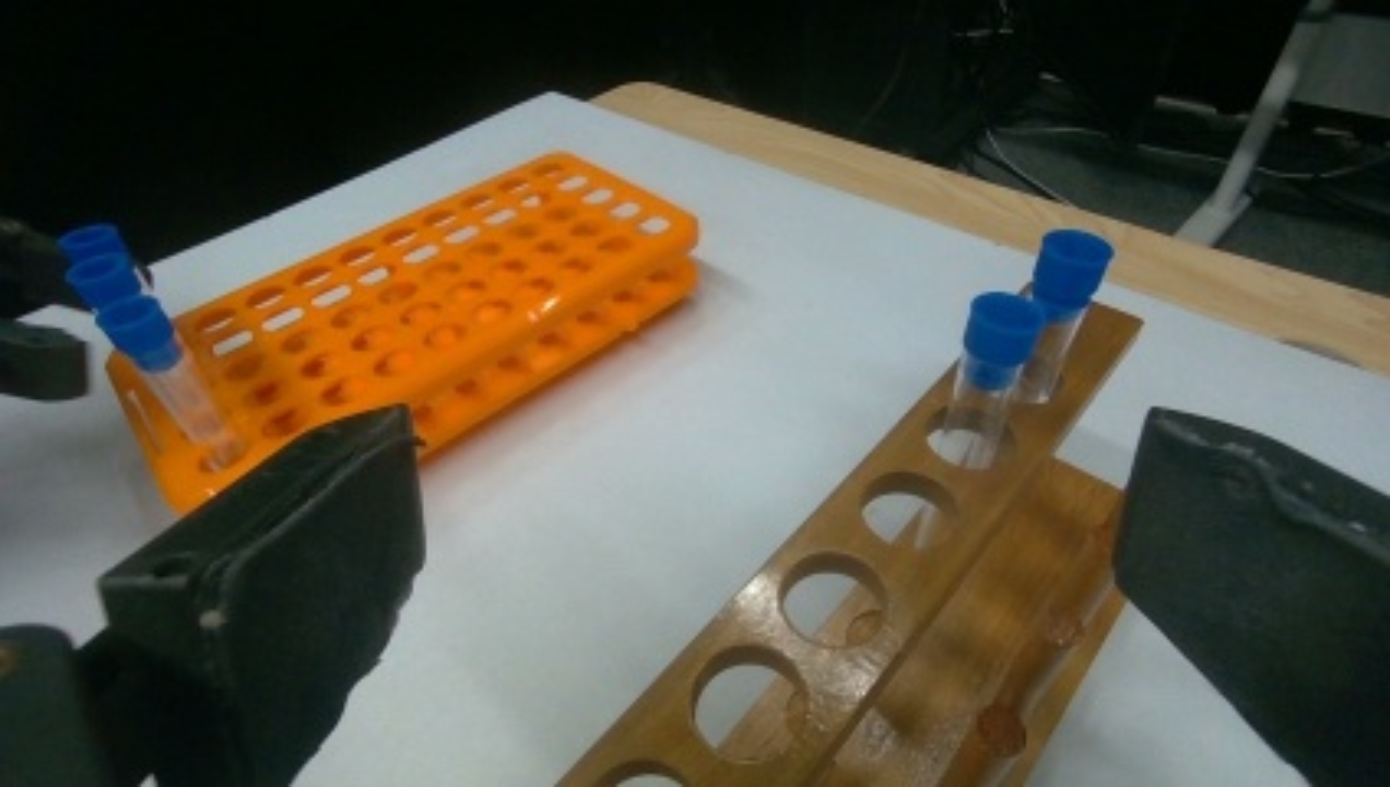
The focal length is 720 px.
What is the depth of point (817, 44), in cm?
147.8
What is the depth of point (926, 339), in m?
0.342
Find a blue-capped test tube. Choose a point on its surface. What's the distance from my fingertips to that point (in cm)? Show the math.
Where the fingertips would meet: pixel (750, 434), depth ≈ 11.2 cm
Blue-capped test tube: pixel (1004, 316), depth ≈ 16.1 cm
Ahead = object depth − fingertip depth = 16.1 − 11.2 = 4.9 cm
Right of the fingertips ≈ 6.2 cm
Down from the fingertips ≈ -2.4 cm
Total distance = √(ahead² + right² + down²) = √(4.9² + 6.2² + (-2.4)²) = 8.3 cm
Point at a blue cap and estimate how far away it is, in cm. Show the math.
Position in the image: (132, 319)
Opposite edges: (119, 349), (165, 318)
Size in the image = √((165 − 119)² + (349 − 318)²) = 55 px
Physical size ≈ 1.5 cm
Distance = focal length × physical size / size in the image = 720 × 1.5 / 55 = 19.6 cm
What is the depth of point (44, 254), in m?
0.252
